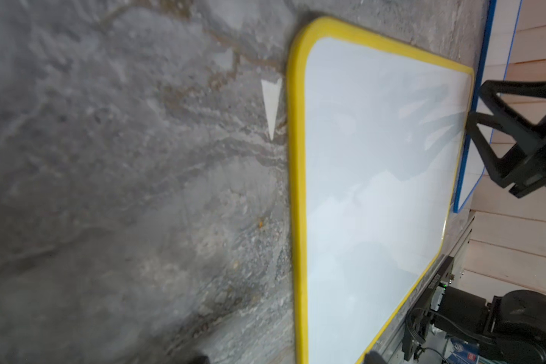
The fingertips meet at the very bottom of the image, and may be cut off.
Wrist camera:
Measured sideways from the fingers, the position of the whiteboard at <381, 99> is 5.5cm right.
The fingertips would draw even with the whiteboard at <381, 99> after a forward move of 10.0cm.
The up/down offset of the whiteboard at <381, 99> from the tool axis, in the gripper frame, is 7.9cm up.
